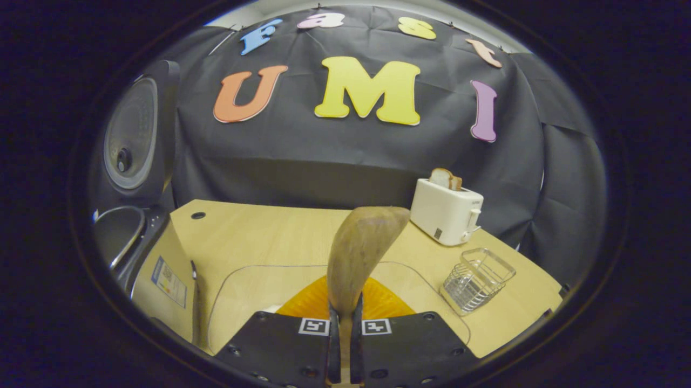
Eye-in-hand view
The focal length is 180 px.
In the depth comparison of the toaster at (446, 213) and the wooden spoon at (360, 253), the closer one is the wooden spoon.
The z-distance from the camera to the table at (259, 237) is 396 millimetres.
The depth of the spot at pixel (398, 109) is 490 millimetres.
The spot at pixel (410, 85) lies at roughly 446 millimetres from the camera.
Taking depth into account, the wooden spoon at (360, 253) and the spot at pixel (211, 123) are 833 millimetres apart.
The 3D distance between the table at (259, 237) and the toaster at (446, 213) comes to 475 millimetres.
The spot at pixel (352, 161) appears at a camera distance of 565 millimetres.
